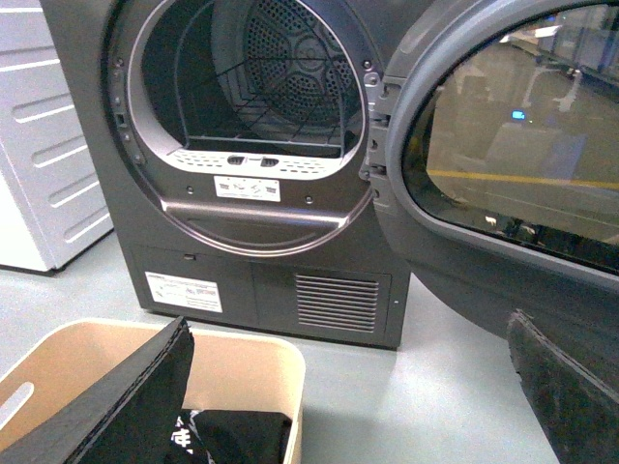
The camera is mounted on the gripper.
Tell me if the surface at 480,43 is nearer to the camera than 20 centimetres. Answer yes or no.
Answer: No.
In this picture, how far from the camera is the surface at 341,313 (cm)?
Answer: About 73.7 centimetres.
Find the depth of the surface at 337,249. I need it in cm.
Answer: About 65.7 centimetres.
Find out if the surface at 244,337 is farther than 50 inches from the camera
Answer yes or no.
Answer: No.
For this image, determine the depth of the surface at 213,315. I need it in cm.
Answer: About 81.3 centimetres.
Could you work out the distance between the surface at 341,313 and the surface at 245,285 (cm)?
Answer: About 19.4 centimetres.
